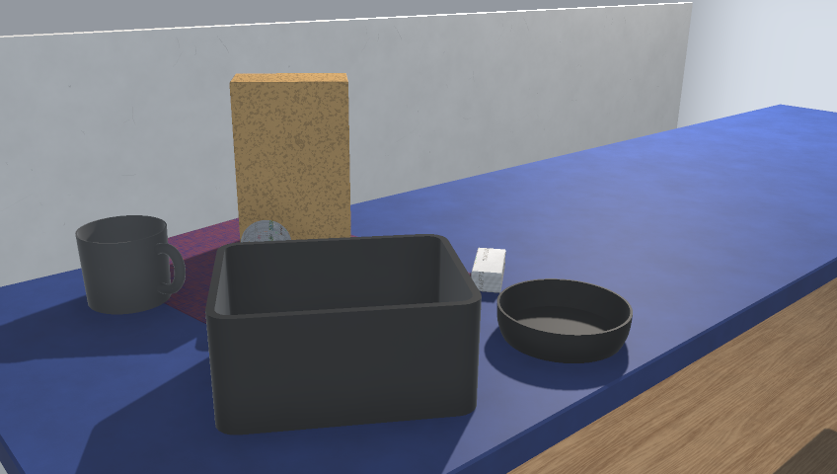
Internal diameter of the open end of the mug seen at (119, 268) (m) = 0.078
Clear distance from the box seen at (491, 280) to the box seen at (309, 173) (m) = 0.143
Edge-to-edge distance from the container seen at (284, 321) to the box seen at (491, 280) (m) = 0.094
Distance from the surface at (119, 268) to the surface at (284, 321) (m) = 0.262
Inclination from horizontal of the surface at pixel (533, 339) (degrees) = 86
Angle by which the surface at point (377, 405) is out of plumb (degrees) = 0
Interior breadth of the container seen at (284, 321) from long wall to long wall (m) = 0.136
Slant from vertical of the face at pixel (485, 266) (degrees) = 90
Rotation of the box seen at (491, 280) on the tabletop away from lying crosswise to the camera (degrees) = 81
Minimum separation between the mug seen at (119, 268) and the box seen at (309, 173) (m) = 0.099
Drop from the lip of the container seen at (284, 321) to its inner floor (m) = 0.084
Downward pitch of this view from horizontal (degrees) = 20
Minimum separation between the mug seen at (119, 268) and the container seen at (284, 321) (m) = 0.084
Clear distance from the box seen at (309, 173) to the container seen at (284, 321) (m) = 0.193
